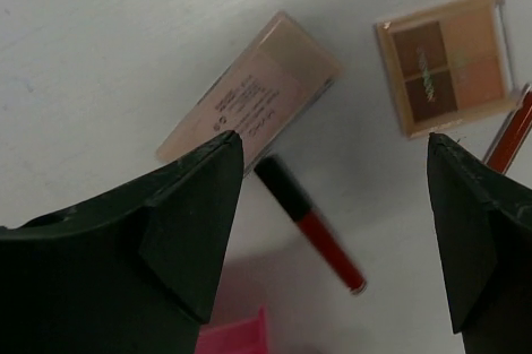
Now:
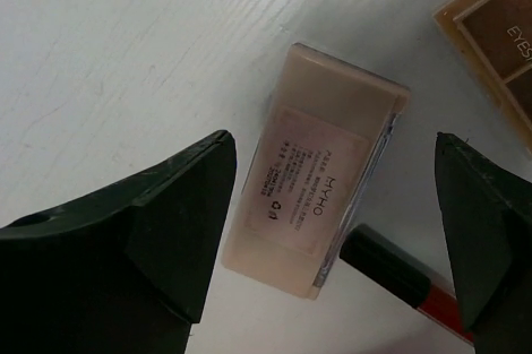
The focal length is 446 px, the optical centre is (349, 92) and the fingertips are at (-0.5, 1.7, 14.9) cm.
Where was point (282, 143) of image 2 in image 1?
[247, 76]
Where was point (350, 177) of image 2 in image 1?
[286, 113]
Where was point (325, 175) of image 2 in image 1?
[268, 107]
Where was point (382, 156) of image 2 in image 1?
[313, 105]
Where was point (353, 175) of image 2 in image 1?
[288, 113]
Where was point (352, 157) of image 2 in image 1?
[293, 100]
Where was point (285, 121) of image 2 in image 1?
[256, 61]
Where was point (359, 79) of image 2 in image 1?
[315, 48]
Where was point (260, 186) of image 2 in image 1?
[217, 101]
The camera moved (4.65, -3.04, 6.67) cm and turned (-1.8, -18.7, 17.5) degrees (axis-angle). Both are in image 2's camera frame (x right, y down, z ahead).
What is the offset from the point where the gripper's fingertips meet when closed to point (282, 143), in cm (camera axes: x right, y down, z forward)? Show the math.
Match in image 1: (247, 76)
Lens distortion: small
With the camera's turn undone = (247, 76) rotated by (1.8, 18.7, -17.5) degrees = (390, 71)
Parallax in x = 390 - 282 = 108 px
Pixels from centre = 390 - 349 = 41 px
Depth = (focal length * move right - pixels from centre * move ahead) / parallax = (446 * 4.65 - 41 * 6.67) / 108 = (2073.9 - 273.47) / 108 = 1800.43 / 108 = 16.7 cm
Right of the camera = (x - centre x) * depth / focal length = (282 - 349) * 16.7 / 446 = -2.5 cm
Down from the camera = (y - centre y) * depth / focal length = (143 - 92) * 16.7 / 446 = 1.9 cm
Offset = (right, down, depth) - fingertips = (-2.5, 1.9, 16.7) - (-0.5, 1.7, 14.9) = (-2.0, 0.2, 1.8) cm
Between the fingers? maybe
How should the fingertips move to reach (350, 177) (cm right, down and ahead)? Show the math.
Match in image 1: (286, 113)
Lens distortion: small
With the camera's turn undone = (286, 113) rotated by (1.8, 18.7, -17.5) degrees = (438, 95)
Parallax in x = 438 - 350 = 88 px
Pixels from centre = 438 - 349 = 89 px
Depth = (focal length * move right - pixels from centre * move ahead) / parallax = (446 * 4.65 - 89 * 6.67) / 88 = (2073.9 - 593.63) / 88 = 1480.27 / 88 = 16.8 cm
Right of the camera = (x - centre x) * depth / focal length = (350 - 349) * 16.8 / 446 = 0.0 cm
Down from the camera = (y - centre y) * depth / focal length = (177 - 92) * 16.8 / 446 = 3.2 cm
Offset = (right, down, depth) - fingertips = (0.0, 3.2, 16.8) - (-0.5, 1.7, 14.9) = (0.5, 1.5, 1.9) cm
Between the fingers? no
